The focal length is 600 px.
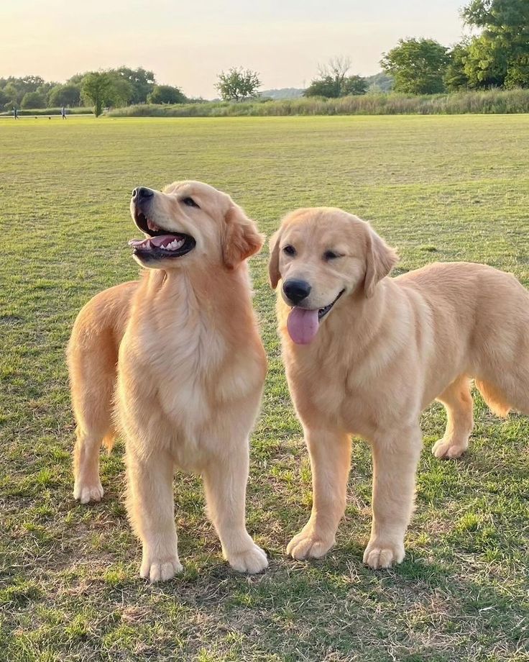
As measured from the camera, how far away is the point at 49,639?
236 cm

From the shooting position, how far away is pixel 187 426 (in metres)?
2.57

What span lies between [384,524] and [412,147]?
807 inches

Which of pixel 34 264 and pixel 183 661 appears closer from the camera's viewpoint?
pixel 183 661

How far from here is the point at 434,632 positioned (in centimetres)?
238

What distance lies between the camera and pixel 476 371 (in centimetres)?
337

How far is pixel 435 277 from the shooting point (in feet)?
11.2

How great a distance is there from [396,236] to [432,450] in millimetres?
5706

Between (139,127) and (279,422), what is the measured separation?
3854 centimetres

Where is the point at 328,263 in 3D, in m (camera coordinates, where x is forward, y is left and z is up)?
(2.63, -0.28, 0.30)

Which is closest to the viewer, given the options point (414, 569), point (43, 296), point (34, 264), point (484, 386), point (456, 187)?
point (414, 569)

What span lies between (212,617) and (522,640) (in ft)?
4.04

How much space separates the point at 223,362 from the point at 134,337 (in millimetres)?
419

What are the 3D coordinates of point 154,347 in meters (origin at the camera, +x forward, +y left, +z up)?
(2.62, 0.48, -0.07)

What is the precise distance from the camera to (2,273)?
7.29m

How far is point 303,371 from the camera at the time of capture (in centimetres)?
277

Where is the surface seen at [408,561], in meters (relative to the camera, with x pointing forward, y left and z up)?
(2.79, -0.67, -1.07)

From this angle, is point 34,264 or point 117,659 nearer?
point 117,659

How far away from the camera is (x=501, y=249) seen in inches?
305

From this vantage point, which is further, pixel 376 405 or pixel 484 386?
pixel 484 386

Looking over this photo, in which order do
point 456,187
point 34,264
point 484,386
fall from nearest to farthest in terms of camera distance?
point 484,386 < point 34,264 < point 456,187

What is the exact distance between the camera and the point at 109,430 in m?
3.30

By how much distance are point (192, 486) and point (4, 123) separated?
5604 centimetres
